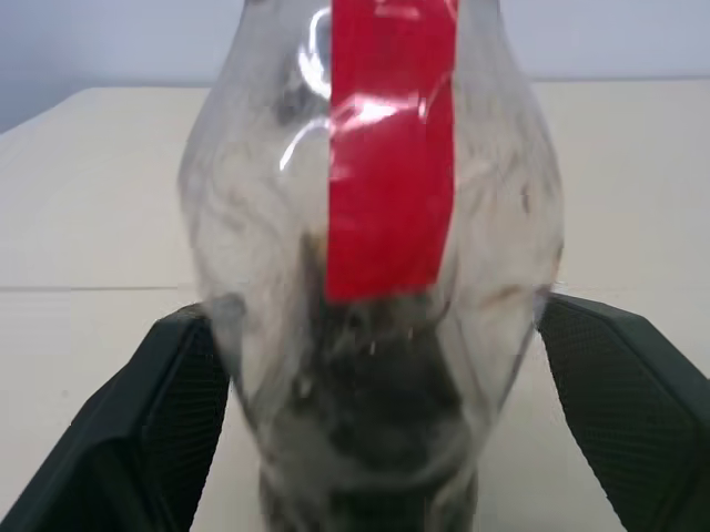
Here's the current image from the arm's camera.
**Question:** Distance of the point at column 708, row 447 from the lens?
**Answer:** ~5.7 cm

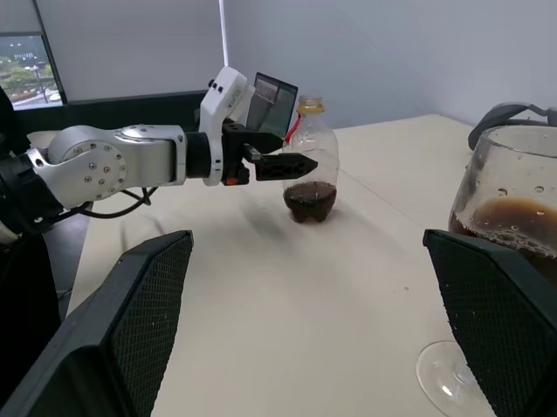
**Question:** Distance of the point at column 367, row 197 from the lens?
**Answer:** ~48.3 cm

